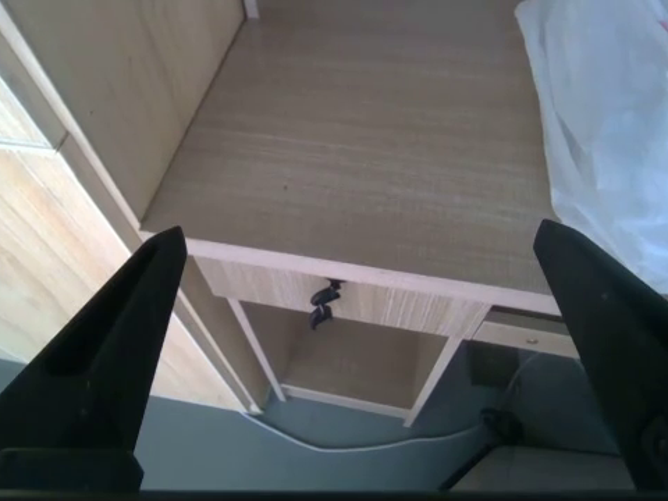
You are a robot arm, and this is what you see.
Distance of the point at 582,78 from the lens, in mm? 368 millimetres.
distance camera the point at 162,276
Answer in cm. About 11 centimetres from the camera.
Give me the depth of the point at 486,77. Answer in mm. It's roughly 508 millimetres from the lens.
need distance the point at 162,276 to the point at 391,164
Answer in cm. About 35 centimetres apart.
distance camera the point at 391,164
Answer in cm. I'd estimate 44 centimetres.
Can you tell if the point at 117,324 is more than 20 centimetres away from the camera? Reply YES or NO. NO.
